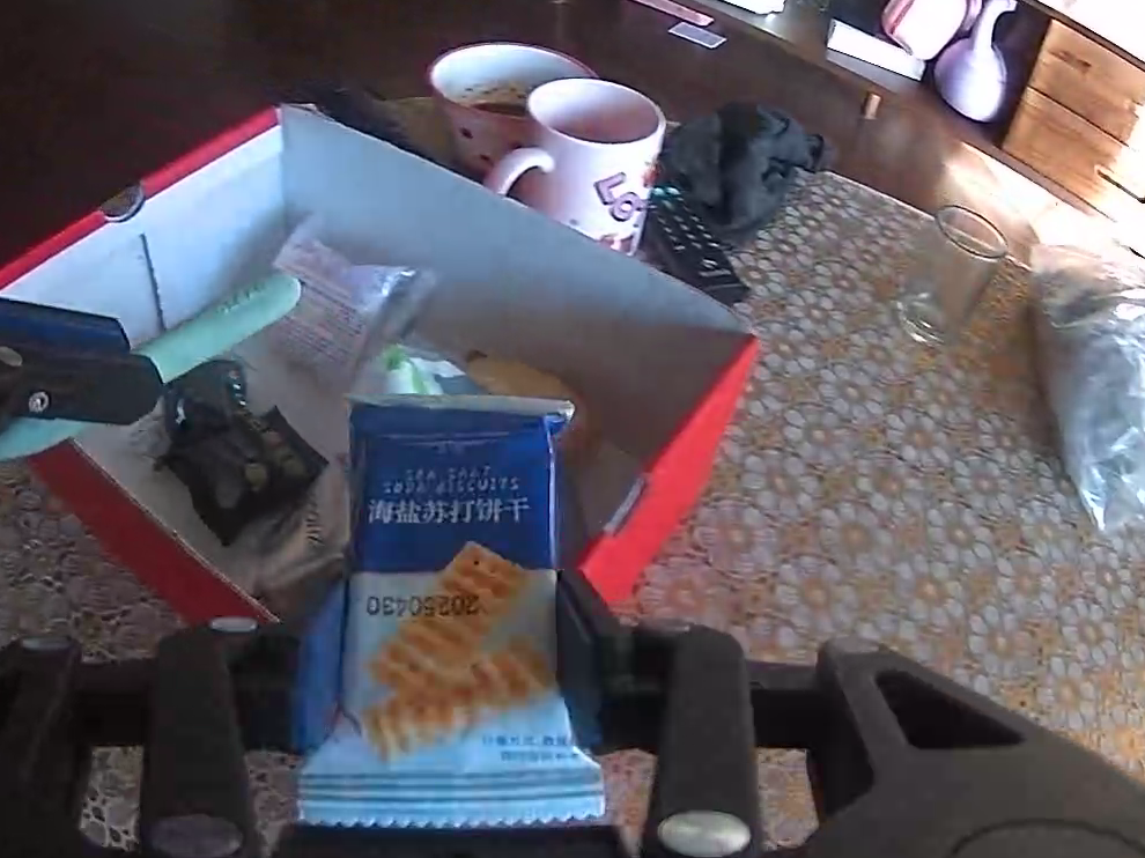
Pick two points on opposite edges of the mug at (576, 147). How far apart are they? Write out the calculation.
Physical size: about 8.0 cm
Opposite edges: (528, 124), (652, 183)
Size in the image = sqrt((652 - 528)^2 + (183 - 124)^2) = 137 px
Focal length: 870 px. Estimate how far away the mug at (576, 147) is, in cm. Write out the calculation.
Depth = focal length * physical size / size in the image = 870 * 8.0 / 137 = 50.8 cm
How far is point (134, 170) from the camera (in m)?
1.493
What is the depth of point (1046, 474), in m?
0.431
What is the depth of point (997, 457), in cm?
43.9
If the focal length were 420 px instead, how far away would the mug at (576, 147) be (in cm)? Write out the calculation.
Depth = focal length * physical size / size in the image = 420 * 8.0 / 137 = 24.5 cm
